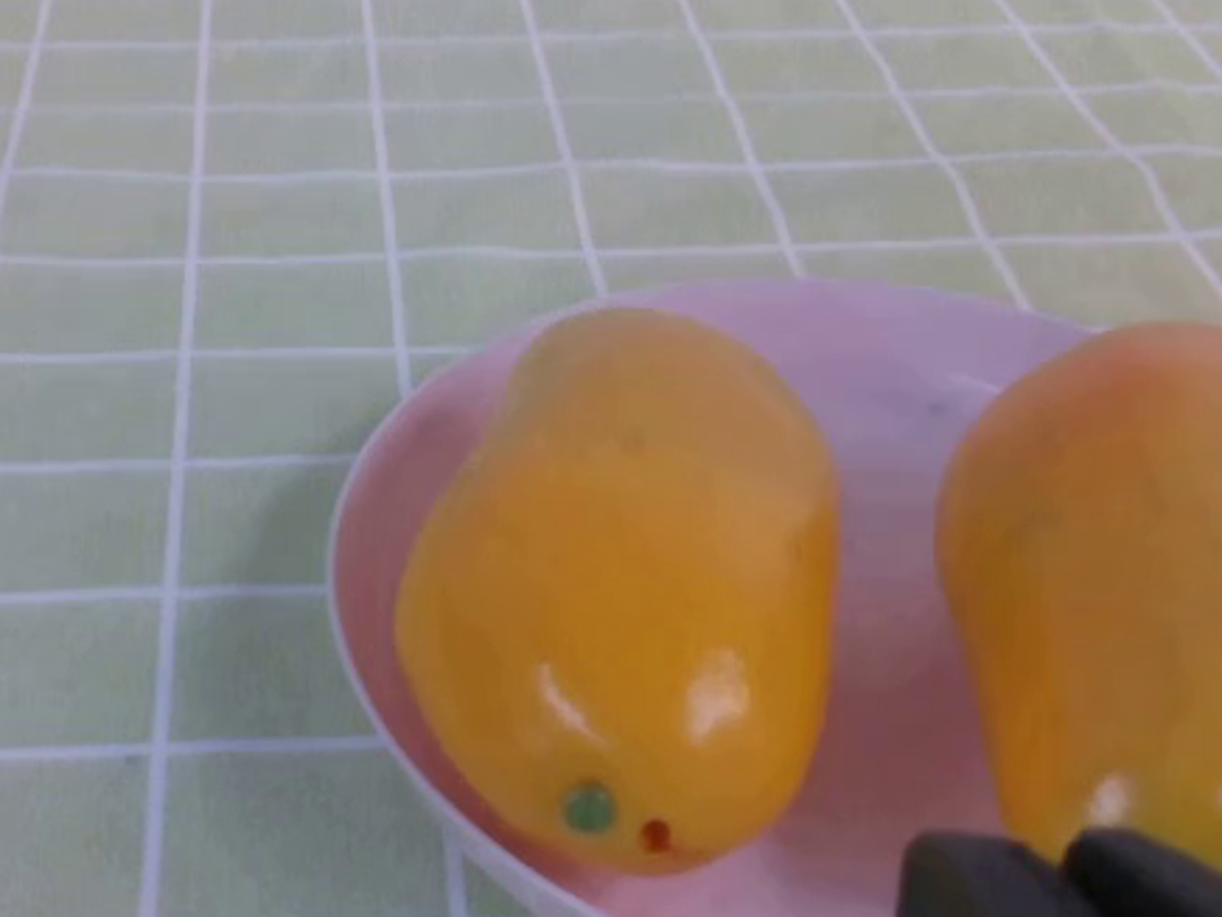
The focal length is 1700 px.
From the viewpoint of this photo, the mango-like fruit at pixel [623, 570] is 9 inches away.
